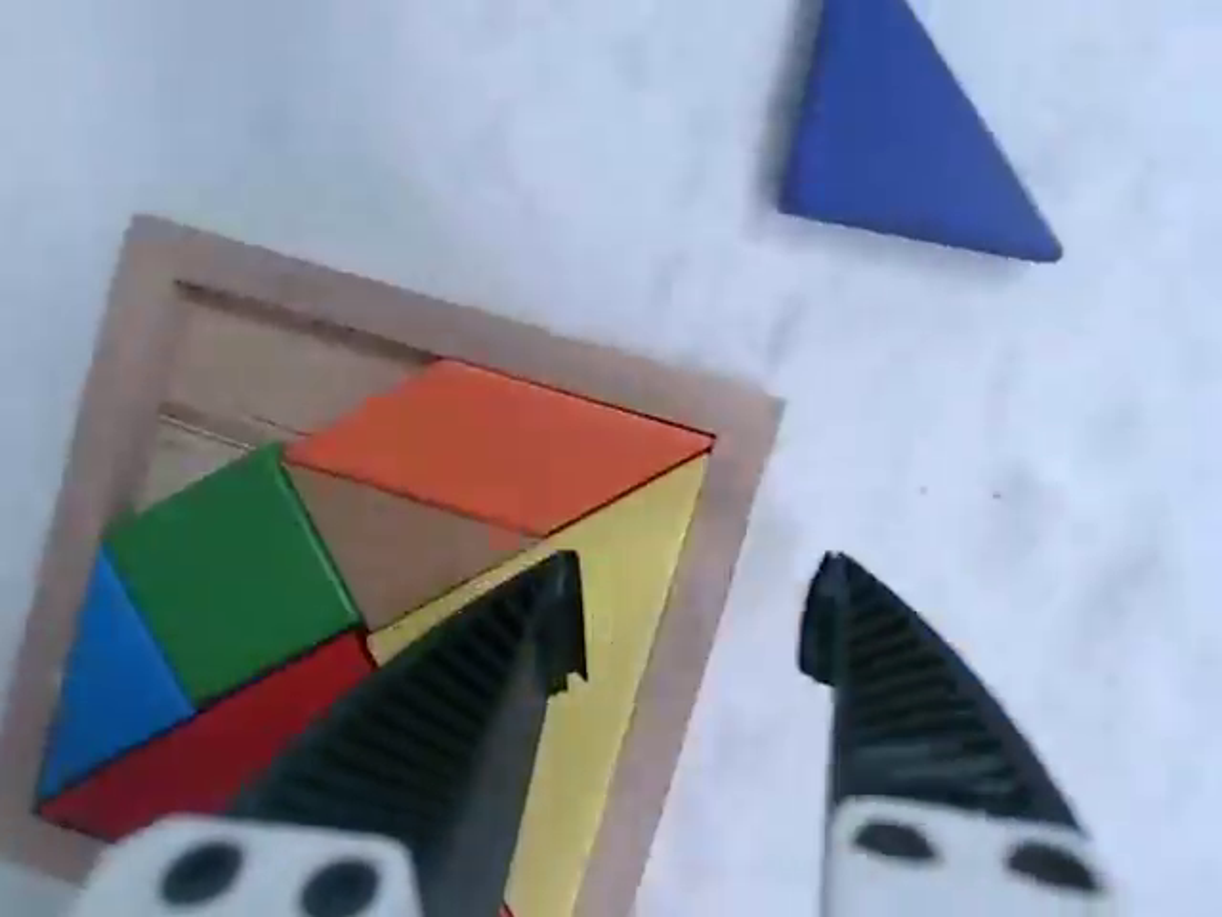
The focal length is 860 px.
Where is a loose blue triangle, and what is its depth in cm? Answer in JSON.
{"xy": [896, 144], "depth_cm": 14.2}
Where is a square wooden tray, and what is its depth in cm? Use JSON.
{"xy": [737, 516], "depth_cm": 14.6}
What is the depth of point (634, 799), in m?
0.15
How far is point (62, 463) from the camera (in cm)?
16.0
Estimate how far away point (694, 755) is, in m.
0.16
